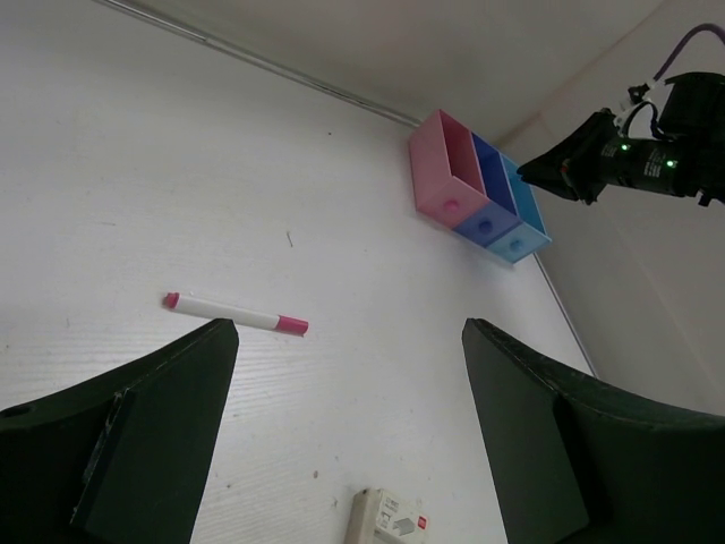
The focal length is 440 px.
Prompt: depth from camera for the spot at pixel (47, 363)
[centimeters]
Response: 26.7 cm

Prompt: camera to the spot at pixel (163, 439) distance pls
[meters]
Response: 0.091 m

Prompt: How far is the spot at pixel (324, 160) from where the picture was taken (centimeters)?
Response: 55.1 cm

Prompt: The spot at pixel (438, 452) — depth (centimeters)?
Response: 42.9 cm

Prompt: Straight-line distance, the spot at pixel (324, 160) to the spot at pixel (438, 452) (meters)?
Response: 0.360 m

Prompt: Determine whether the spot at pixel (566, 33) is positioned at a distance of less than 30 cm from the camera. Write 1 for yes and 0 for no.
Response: 0

